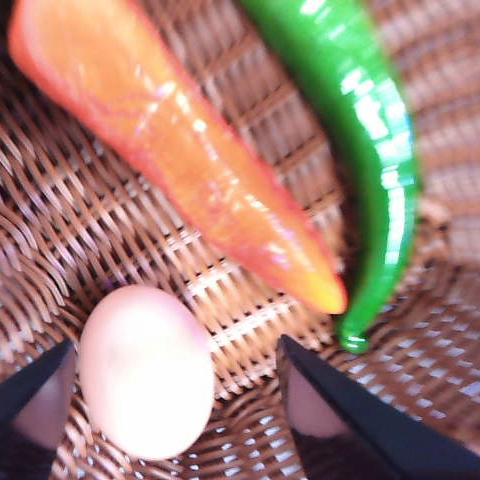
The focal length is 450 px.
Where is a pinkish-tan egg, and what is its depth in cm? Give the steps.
Position in the image: (147, 371)
Edges: (146, 287), (146, 459)
Span in the image = 459 - 287 = 172 px
Real span ≈ 5.4 cm
Distance from the camera = focal length · real span / span in the image = 450 · 5.4 / 172 = 14.1 cm
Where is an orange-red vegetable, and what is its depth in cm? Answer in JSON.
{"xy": [180, 161], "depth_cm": 13.8}
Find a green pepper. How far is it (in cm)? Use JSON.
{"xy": [360, 150], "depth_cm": 14.5}
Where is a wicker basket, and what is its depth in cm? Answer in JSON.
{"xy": [1, 230], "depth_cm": 16.0}
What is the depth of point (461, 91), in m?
0.135
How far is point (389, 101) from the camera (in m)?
0.136
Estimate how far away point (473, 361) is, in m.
0.152
